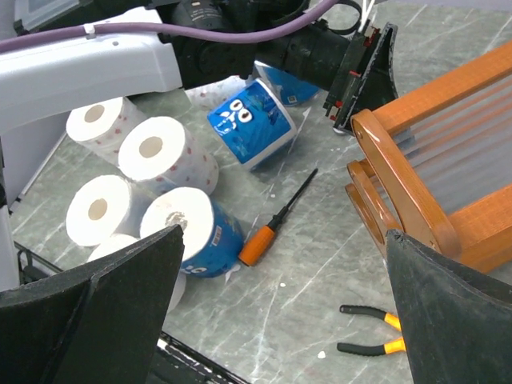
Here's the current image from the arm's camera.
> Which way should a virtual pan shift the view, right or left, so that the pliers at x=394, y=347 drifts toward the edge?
left
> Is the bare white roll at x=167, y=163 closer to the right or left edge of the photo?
left
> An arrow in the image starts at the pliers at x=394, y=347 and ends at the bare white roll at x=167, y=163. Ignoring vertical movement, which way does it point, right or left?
left
